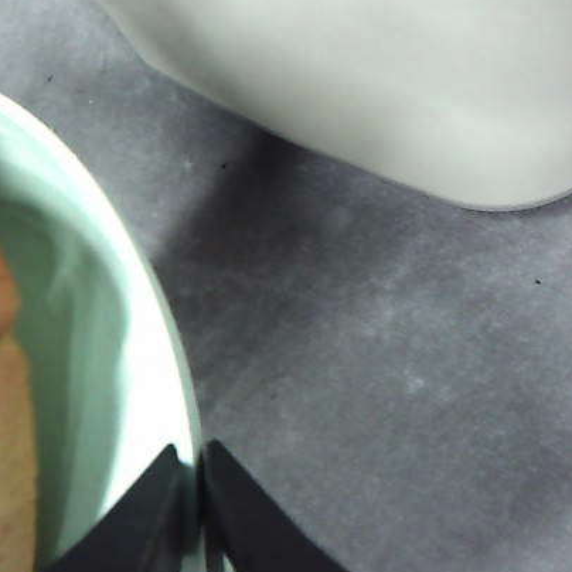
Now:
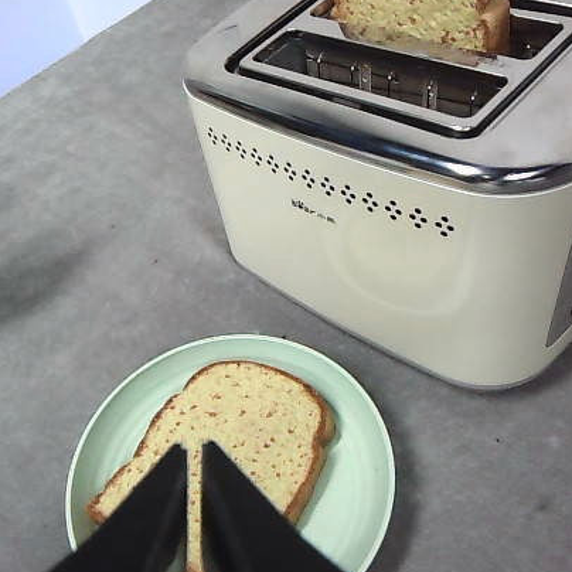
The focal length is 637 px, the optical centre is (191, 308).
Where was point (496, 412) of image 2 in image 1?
[535, 236]
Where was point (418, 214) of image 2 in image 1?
out of view
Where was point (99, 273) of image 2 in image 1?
out of view
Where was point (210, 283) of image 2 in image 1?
[121, 100]
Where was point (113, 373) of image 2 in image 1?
hidden
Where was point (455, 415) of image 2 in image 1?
[471, 250]
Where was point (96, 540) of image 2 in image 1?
on the gripper
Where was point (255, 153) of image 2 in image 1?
out of view
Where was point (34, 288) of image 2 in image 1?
out of view
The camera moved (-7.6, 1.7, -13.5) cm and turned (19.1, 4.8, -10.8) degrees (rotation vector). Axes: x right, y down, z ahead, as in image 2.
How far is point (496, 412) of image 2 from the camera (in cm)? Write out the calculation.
Same point in image 1: (535, 236)
Lens distortion: small
With the camera's turn undone = (535, 236) rotated by (-19.1, -4.8, 10.8) degrees = (466, 510)
Shift in y = 510 - 412 = 98 px
Pixels from centre = 510 - 308 = 202 px
Depth = (focal length × move down - pixels from centre × move ahead) / shift = (637 × 1.7 - 202 × (-13.5)) / 98 = (1082.9 - (-2727)) / 98 = 3809.9 / 98 = 38.9 cm
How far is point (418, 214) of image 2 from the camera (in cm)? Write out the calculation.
Same point in image 1: out of view, so can't triangulate
Depth ≈ 30.7 cm
